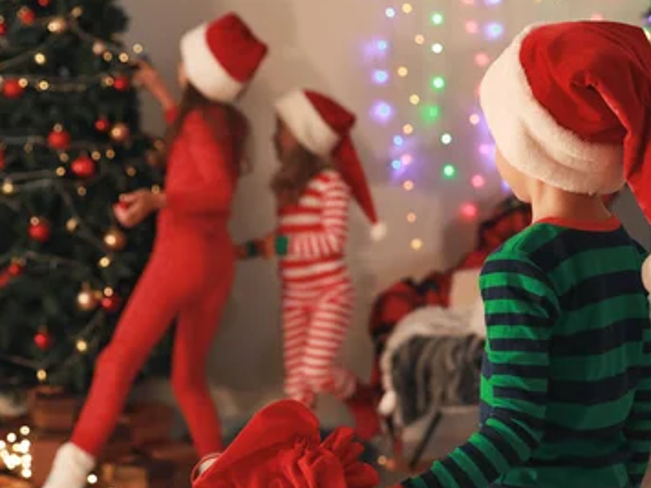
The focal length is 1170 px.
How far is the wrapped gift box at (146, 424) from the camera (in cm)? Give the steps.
Edges: (119, 424), (173, 424)
True span ~ 18.2 cm
Span in pixels = 173 - 119 = 54 px
Depth = focal length * true span / span in pixels = 1170 * 18.2 / 54 = 394.3 cm
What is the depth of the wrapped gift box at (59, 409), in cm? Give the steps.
Edges: (29, 407), (81, 407)
True span ~ 16.4 cm
Span in pixels = 81 - 29 = 52 px
Depth = focal length * true span / span in pixels = 1170 * 16.4 / 52 = 369.0 cm
